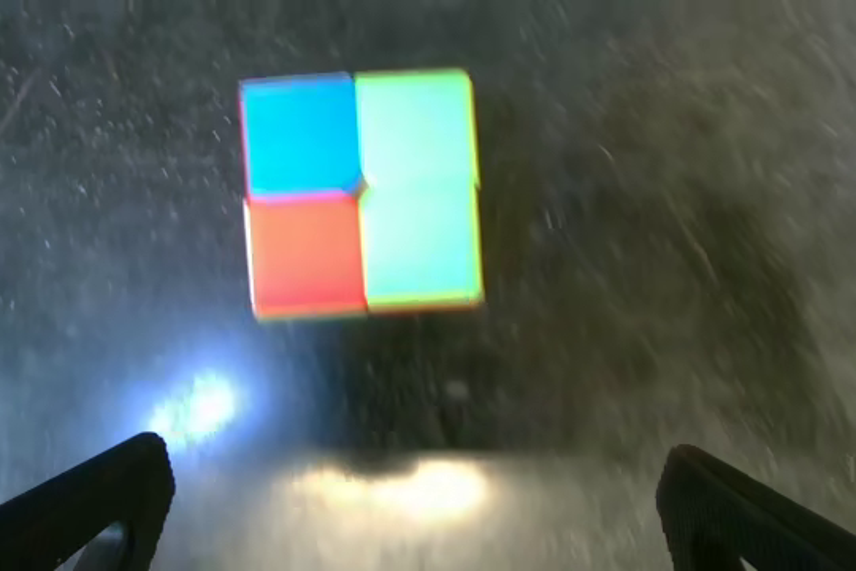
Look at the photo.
Q: hand lined up w/ the colour cube located at (x=360, y=145) to within 3 centimeters? Reply YES or NO.
A: NO.
Q: How far away along the pointing direction is the colour cube located at (x=360, y=145) from the gripper fingertips? A rough figure will do.
A: I'd say 4 centimeters.
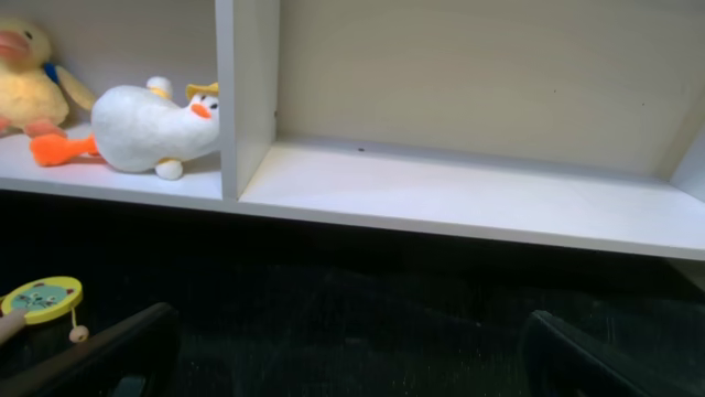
Q: How far away along the pointing direction is the yellow plush duck located at (x=33, y=103) from the gripper fingertips? A rough figure will do.
A: I'd say 27 centimeters.
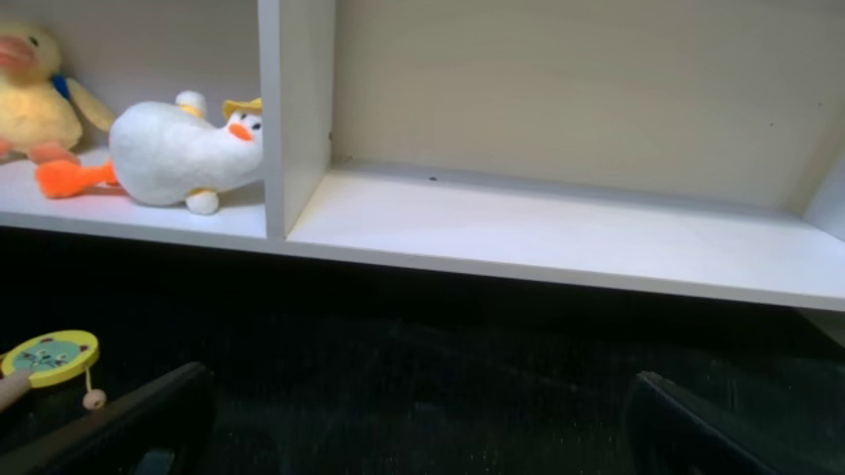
Q: How far away along the pointing direction is the yellow plush duck located at (x=40, y=120) from the gripper fingertips? A rough figure will do.
A: I'd say 27 centimeters.
